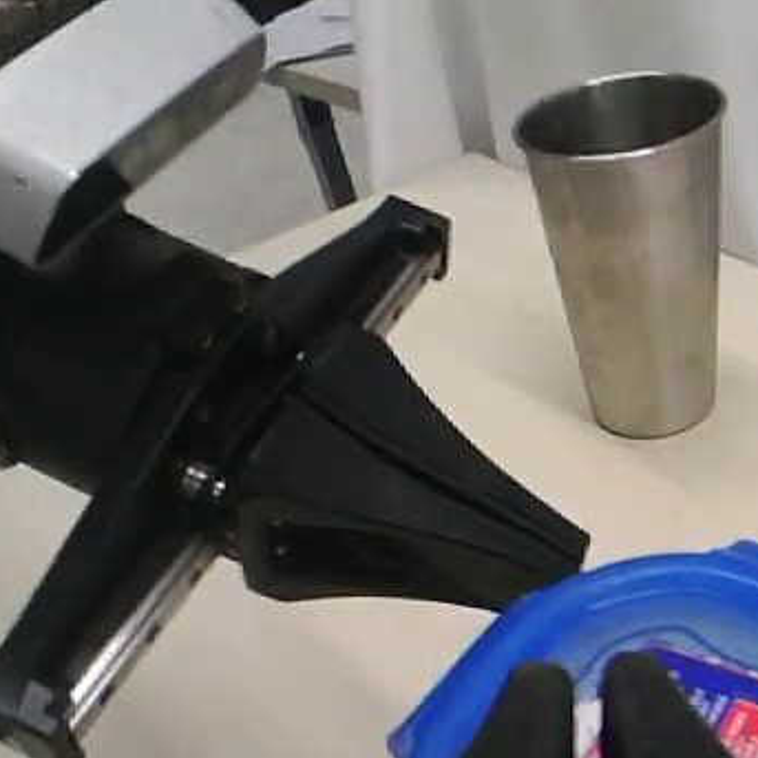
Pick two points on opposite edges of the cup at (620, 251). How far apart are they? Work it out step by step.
Actual span ≈ 16.9 cm
Endpoints: (620, 76), (620, 434)
Span in the image = 434 − 76 = 358 px
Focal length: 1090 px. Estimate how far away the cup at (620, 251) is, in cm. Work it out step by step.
Depth = focal length × actual span / span in the image = 1090 × 16.9 / 358 = 51.5 cm
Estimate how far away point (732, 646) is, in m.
0.170
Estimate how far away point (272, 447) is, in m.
0.215
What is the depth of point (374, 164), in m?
0.876
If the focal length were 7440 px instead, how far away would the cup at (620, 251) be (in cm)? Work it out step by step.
Depth = focal length × actual span / span in the image = 7440 × 16.9 / 358 = 351.2 cm
